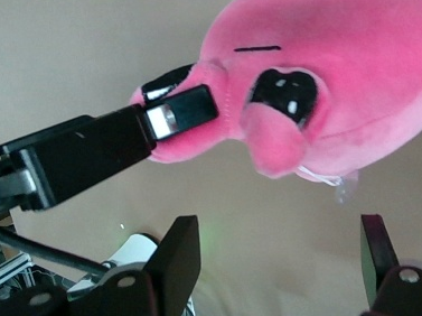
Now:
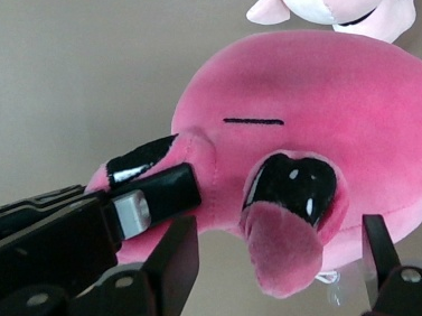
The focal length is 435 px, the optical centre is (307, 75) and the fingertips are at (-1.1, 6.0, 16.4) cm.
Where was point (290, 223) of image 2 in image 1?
[273, 117]
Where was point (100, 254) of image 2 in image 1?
[138, 144]
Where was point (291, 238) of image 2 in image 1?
[274, 128]
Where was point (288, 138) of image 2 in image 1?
[284, 60]
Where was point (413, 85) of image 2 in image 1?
[397, 11]
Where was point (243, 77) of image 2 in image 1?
[249, 14]
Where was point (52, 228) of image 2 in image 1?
[101, 123]
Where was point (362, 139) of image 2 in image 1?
[346, 57]
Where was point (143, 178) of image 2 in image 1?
[170, 96]
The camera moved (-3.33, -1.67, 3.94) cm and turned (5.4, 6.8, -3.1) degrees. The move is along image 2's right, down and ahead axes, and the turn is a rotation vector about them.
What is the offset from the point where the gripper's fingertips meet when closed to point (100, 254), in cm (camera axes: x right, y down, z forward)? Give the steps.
In image 1: (138, 144)
Lens distortion: small
Corrected for the turn = (138, 144) rotated by (-5.4, -6.8, 3.1) degrees = (66, 181)
Disparity in y = 181 - 254 = -73 px
Pixels from centre = 181 - 75 = 106 px
Depth = (focal length * move down - pixels from centre * move ahead) / disparity = (435 * (-1.67) - 106 * 3.94) / (-73) = (-726.45 - 417.64) / (-73) = -1144.09 / (-73) = 15.7 cm
Right of the camera = (x - centre x) * depth / focal length = (100 - 307) * 15.7 / 435 = -7.5 cm
Down from the camera = (y - centre y) * depth / focal length = (254 - 75) * 15.7 / 435 = 6.5 cm
From the fingertips = (right, down, depth) - fingertips = (-7.5, 6.5, 15.7) - (-1.1, 6.0, 16.4) = (-6.4, 0.5, -0.7) cm
Would the fingertips close on that exact spot? no
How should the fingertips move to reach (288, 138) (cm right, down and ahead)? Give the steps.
In image 1: (284, 60)
Lens distortion: small
Corrected for the turn = (284, 60) rotated by (-5.4, -6.8, 3.1) degrees = (231, 98)
Disparity in x = 231 - 288 = -57 px
Pixels from centre = 231 - 307 = -76 px
Depth = (focal length * move right - pixels from centre * move ahead) / disparity = (435 * (-3.33) - (-76) * 3.94) / (-57) = (-1448.55 - (-299.44)) / (-57) = -1149.11 / (-57) = 20.2 cm
Right of the camera = (x - centre x) * depth / focal length = (288 - 307) * 20.2 / 435 = -0.9 cm
Down from the camera = (y - centre y) * depth / focal length = (138 - 75) * 20.2 / 435 = 2.9 cm
From the fingertips = (right, down, depth) - fingertips = (-0.9, 2.9, 20.2) - (-1.1, 6.0, 16.4) = (0.2, -3.1, 3.8) cm
Would the fingertips close on that exact spot? no
